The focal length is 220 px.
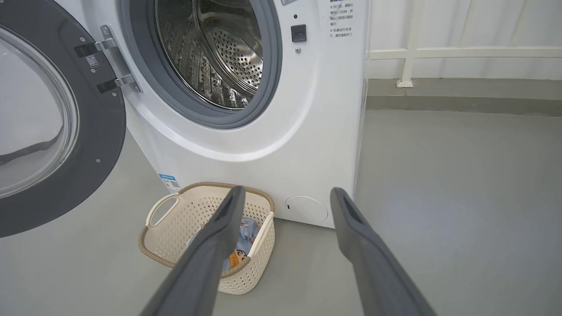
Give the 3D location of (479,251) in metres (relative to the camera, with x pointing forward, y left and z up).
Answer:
(0.457, -0.437, -0.206)

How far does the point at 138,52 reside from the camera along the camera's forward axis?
0.416m

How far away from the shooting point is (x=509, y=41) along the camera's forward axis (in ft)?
2.684

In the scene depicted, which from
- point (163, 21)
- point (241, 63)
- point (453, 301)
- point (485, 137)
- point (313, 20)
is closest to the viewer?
point (313, 20)

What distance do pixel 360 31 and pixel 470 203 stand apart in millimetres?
571

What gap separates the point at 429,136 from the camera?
2.684ft

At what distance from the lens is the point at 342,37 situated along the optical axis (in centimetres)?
27.6

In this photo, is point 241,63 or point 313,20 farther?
point 241,63

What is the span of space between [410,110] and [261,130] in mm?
843

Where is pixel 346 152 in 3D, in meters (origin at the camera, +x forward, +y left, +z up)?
(0.382, -0.115, 0.010)

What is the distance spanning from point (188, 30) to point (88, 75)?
275 mm

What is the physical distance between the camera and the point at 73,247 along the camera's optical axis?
0.643 meters

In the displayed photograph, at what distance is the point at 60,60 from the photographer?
13.90 inches

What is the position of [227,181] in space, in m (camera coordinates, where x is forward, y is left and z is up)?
(0.555, 0.137, -0.060)

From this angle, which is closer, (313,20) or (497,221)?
(313,20)

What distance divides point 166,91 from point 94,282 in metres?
0.535

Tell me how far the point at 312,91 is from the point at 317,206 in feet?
0.899

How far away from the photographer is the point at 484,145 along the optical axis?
736mm

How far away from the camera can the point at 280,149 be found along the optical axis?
426 mm

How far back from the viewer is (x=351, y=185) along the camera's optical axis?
0.428m

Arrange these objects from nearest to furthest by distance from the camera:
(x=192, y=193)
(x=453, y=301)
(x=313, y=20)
(x=313, y=20), (x=453, y=301), (x=192, y=193)

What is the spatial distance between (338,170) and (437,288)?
1.012 feet

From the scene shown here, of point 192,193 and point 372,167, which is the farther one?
point 372,167
